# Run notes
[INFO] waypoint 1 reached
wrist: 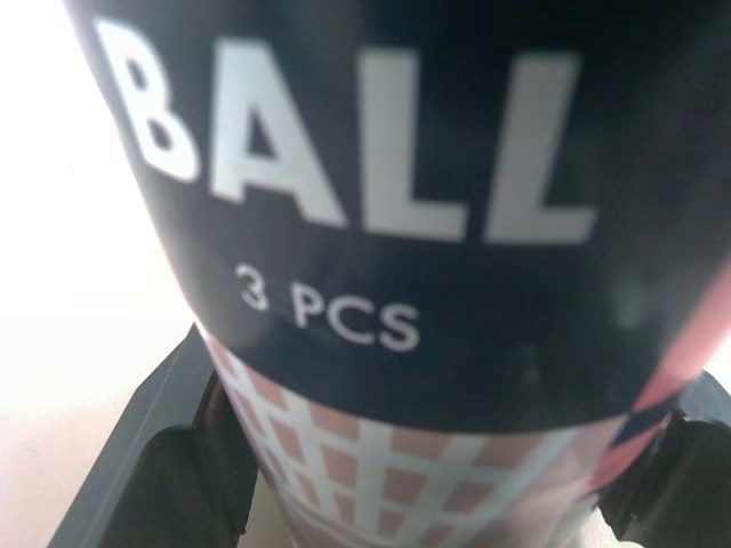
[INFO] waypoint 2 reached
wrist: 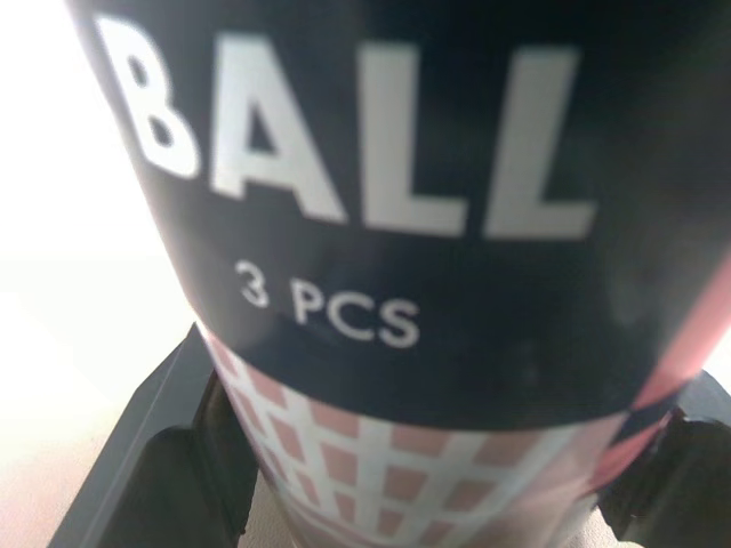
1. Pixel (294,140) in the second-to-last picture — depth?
~3.5 cm
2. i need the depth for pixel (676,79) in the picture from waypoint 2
~3.1 cm
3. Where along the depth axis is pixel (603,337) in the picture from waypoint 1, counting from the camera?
~4.1 cm
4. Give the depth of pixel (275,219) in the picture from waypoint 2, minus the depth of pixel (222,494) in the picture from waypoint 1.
-2.5 cm
